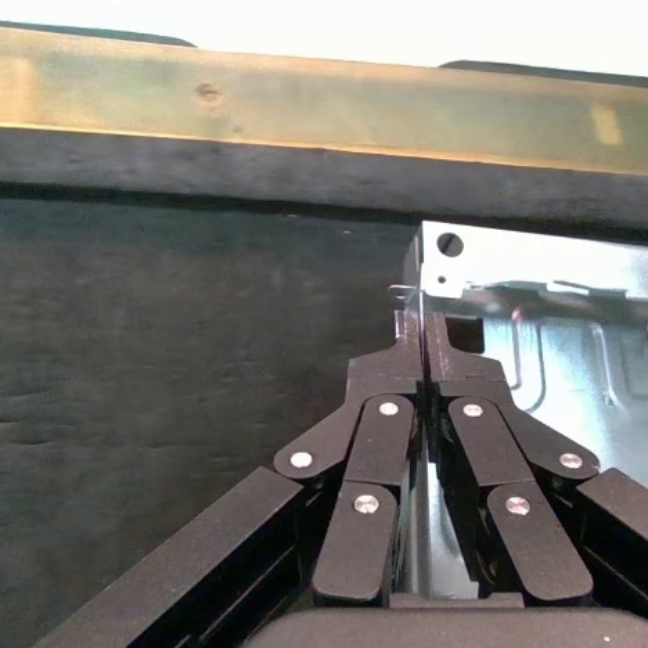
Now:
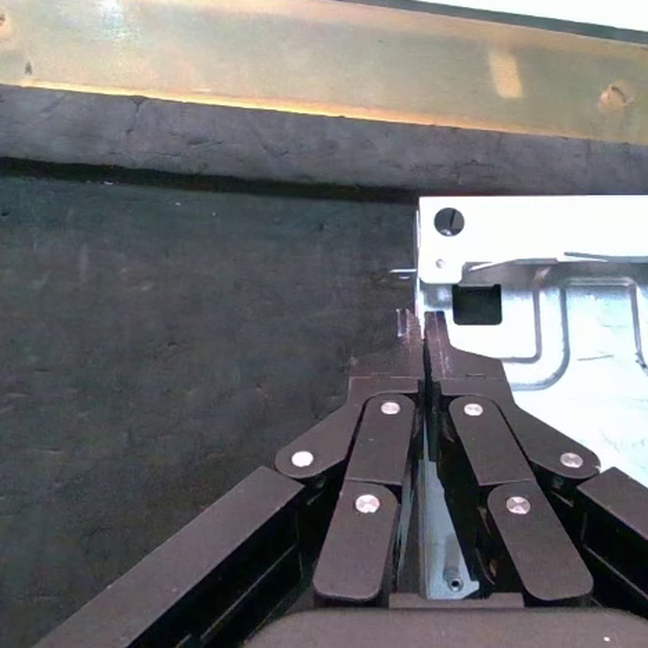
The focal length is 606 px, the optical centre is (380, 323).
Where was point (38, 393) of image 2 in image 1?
[248, 378]
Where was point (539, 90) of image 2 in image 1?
[636, 138]
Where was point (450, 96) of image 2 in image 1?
[562, 144]
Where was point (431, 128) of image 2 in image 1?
[550, 170]
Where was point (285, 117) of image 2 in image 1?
[433, 163]
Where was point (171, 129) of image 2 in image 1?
[345, 174]
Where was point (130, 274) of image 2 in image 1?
[315, 287]
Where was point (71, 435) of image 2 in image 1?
[274, 411]
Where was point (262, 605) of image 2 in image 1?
on the gripper
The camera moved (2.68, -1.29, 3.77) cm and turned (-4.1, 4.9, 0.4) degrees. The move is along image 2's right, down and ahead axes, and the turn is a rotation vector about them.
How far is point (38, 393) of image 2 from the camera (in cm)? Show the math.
Same point in image 1: (248, 378)
Lens distortion: small
Corrected for the turn = (248, 378) rotated by (4.1, -4.9, -0.4) degrees = (193, 336)
Parallax in x = 193 - 38 = 155 px
Pixels from centre = 193 - 380 = -187 px
Depth = (focal length * move right - pixels from centre * move ahead) / parallax = (606 * 2.68 - (-187) * 3.77) / 155 = (1624.08 - (-704.99)) / 155 = 2329.07 / 155 = 15.0 cm
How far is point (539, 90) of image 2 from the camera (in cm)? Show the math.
Same point in image 1: (636, 138)
Lens distortion: small
Corrected for the turn = (636, 138) rotated by (4.1, -4.9, -0.4) degrees = (581, 95)
Parallax in x = 581 - 539 = 42 px
Pixels from centre = 581 - 380 = 201 px
Depth = (focal length * move right - pixels from centre * move ahead) / parallax = (606 * 2.68 - 201 * 3.77) / 42 = (1624.08 - 757.77) / 42 = 866.31 / 42 = 20.6 cm
